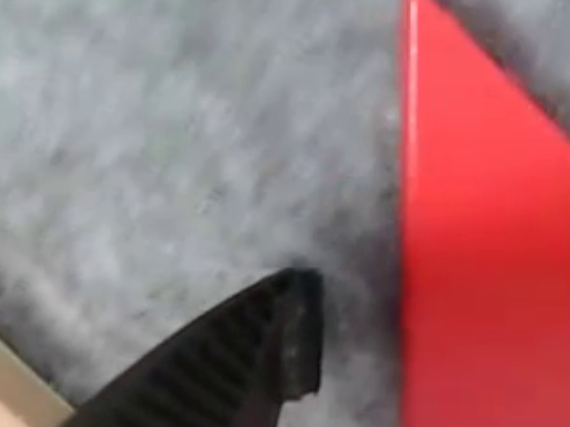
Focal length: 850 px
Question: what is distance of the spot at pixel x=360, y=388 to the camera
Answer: 128mm

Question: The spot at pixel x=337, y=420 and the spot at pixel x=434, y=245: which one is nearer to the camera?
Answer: The spot at pixel x=434, y=245

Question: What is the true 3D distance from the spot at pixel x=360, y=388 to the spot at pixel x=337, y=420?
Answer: 7mm

